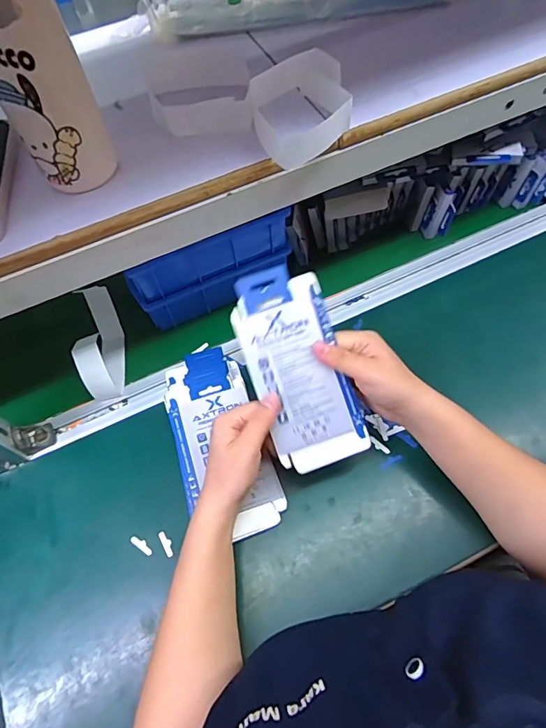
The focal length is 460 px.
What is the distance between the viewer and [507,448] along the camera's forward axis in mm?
427

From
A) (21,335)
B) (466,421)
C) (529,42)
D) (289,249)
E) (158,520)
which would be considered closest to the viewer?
(466,421)

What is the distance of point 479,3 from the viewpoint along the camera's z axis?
64.8 centimetres

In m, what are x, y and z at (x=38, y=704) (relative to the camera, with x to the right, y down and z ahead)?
(-0.211, 0.306, 0.411)

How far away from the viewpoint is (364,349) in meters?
0.432

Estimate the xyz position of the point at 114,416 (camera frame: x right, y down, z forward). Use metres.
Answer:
(-0.188, 0.062, 0.544)

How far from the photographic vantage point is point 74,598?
45.2 centimetres

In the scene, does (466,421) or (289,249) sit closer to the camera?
(466,421)

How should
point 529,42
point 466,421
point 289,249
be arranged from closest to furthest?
point 466,421, point 289,249, point 529,42

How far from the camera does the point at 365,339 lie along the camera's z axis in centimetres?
43.8

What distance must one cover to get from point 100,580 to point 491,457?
1.301 feet

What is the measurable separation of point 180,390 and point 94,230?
8.31 inches

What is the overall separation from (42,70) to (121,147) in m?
0.110

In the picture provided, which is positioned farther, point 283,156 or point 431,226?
point 431,226

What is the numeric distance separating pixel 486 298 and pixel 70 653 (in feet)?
2.008

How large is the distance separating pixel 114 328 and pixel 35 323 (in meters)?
0.337

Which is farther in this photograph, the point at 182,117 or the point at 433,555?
the point at 433,555

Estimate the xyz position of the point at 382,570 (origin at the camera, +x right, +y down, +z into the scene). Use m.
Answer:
(0.107, 0.201, 0.447)

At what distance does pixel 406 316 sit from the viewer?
572mm

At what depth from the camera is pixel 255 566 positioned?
0.447 m

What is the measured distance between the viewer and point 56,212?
0.375 m

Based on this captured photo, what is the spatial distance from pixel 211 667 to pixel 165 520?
0.152 meters

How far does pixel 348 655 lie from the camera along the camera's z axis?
0.298 m
